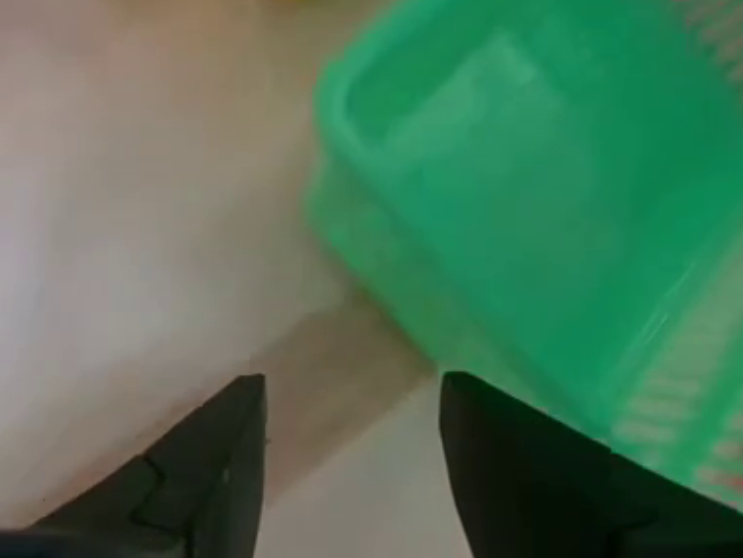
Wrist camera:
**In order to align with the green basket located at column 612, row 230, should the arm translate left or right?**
right

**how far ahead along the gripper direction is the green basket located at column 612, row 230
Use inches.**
approx. 2.6 in

